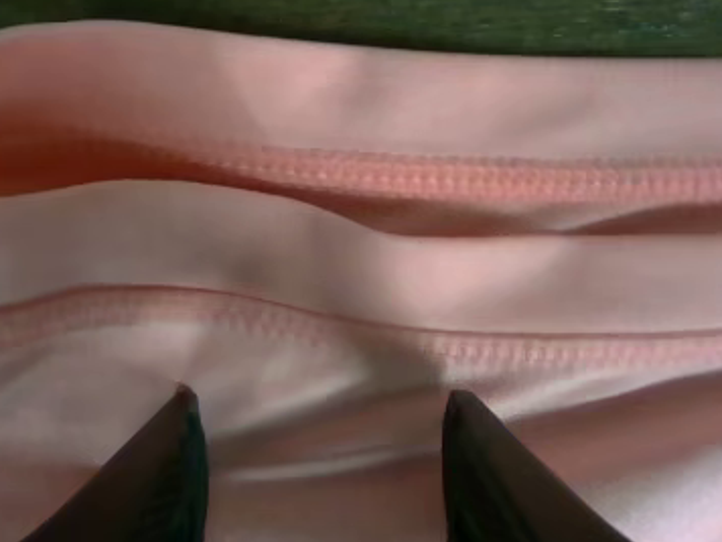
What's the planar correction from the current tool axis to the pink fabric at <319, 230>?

0.0cm left, 2.7cm up

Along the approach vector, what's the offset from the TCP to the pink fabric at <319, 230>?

around 1.0cm

